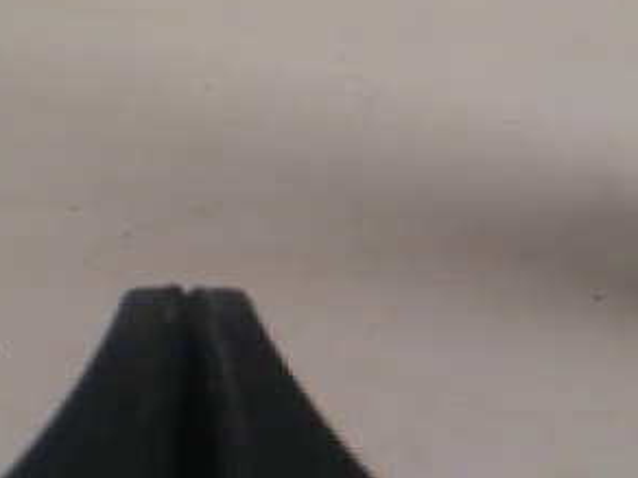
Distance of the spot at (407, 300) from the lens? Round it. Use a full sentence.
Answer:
The spot at (407, 300) appears at a camera distance of 38 centimeters.
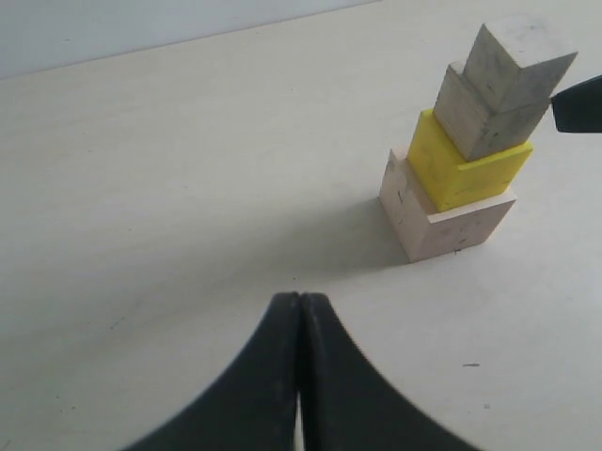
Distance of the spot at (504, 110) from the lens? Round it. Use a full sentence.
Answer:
The spot at (504, 110) appears at a camera distance of 29 centimeters.
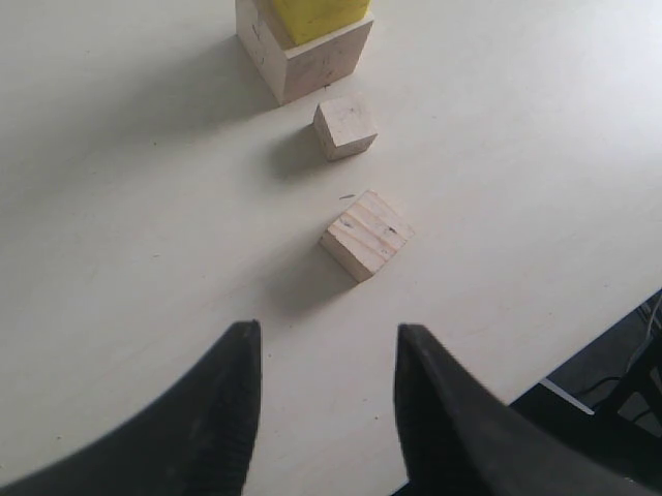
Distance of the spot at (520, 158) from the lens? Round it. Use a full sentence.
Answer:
The spot at (520, 158) appears at a camera distance of 47 centimeters.
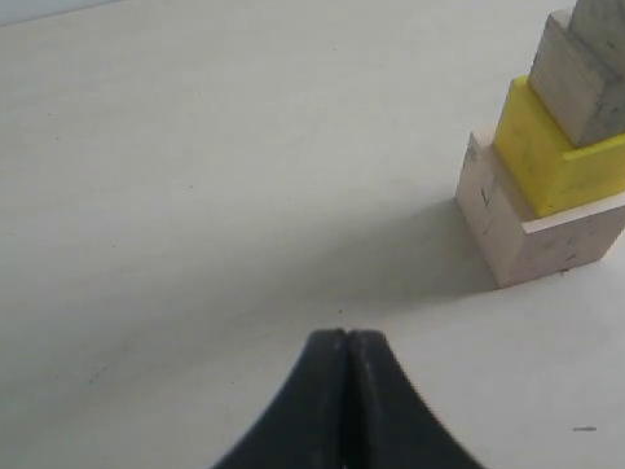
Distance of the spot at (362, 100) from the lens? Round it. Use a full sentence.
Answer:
The spot at (362, 100) appears at a camera distance of 53 centimeters.
